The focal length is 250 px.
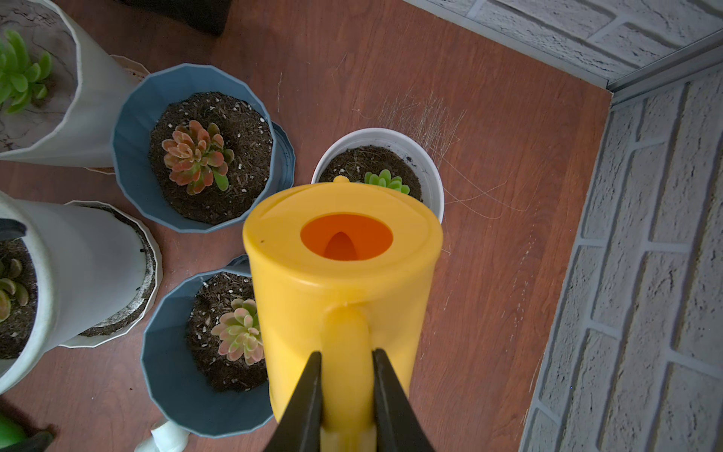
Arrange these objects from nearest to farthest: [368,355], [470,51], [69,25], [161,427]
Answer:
[368,355], [69,25], [161,427], [470,51]

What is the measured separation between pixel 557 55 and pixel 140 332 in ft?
2.39

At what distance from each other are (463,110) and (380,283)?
37.7cm

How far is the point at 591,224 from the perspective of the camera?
16.64 inches

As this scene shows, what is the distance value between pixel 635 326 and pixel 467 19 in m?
0.47

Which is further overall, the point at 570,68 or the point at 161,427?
the point at 570,68

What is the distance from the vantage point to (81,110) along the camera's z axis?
0.707 ft

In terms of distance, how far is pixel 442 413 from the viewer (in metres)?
0.38

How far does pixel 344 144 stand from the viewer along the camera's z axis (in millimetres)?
251

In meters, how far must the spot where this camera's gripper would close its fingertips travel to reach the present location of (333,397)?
0.02

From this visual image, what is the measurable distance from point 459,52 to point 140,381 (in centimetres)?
62.0

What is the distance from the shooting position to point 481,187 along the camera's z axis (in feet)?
1.25

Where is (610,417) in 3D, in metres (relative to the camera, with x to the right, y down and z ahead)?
(0.344, 0.238, 0.332)

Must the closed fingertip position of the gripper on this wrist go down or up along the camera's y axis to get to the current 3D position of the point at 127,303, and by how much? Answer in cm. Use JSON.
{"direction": "down", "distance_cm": 4.4}

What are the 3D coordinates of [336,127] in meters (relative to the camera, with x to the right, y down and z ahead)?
(-0.017, -0.124, 0.358)

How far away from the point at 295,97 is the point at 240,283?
24.0 centimetres

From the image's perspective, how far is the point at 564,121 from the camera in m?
0.40

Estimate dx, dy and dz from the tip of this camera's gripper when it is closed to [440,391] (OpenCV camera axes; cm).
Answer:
(13.7, 18.6, 28.4)

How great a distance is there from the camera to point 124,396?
1.086 ft

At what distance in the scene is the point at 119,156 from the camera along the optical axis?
21.7cm

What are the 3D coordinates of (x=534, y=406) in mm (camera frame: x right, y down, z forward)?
(314, 290, 426)

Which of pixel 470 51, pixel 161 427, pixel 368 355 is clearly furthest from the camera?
pixel 470 51

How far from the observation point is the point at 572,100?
39.8cm

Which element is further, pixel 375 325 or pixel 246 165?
pixel 246 165

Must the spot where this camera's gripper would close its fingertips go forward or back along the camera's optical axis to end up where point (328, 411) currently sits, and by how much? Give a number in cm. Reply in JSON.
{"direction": "back", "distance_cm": 2.3}

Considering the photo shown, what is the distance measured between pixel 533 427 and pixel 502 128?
1.488 feet

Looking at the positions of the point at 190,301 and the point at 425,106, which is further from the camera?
the point at 425,106
